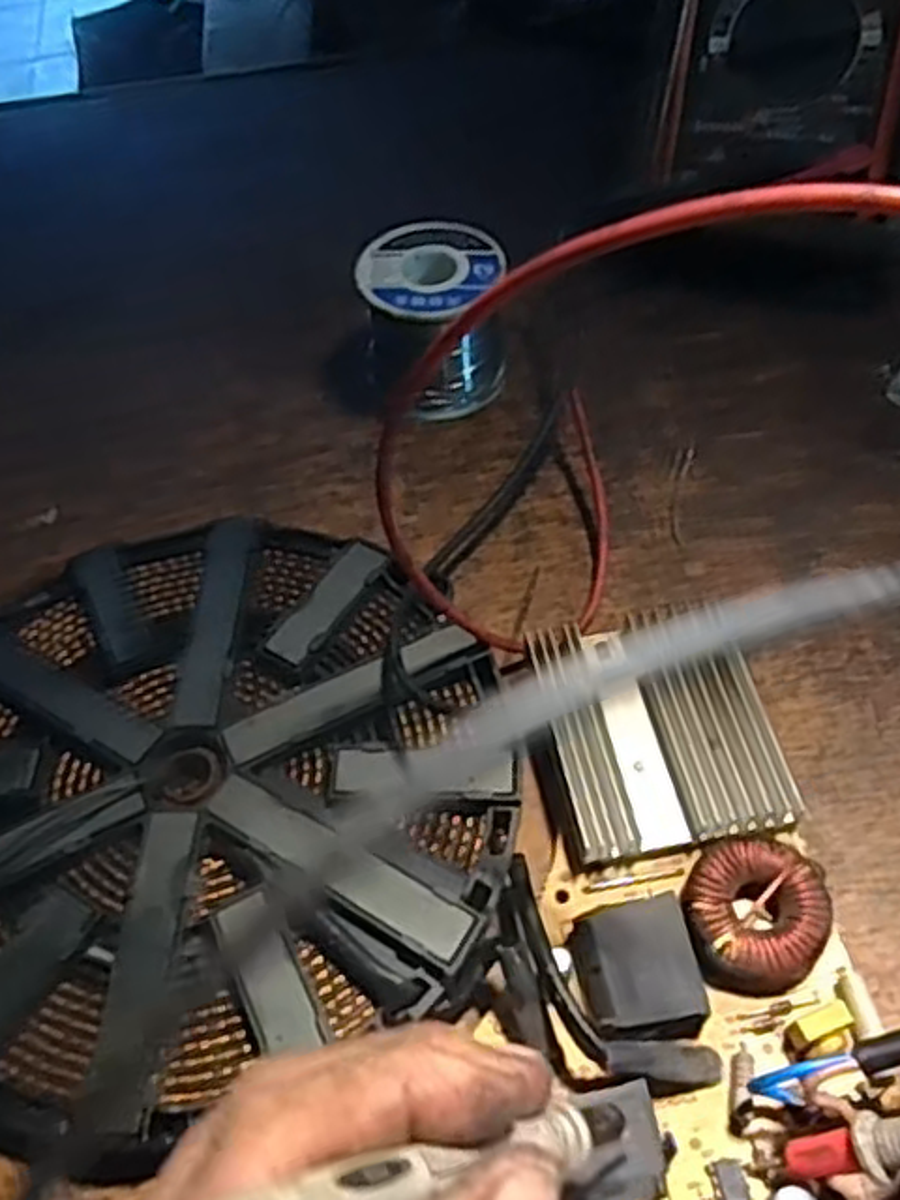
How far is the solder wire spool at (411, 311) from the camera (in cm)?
38.3
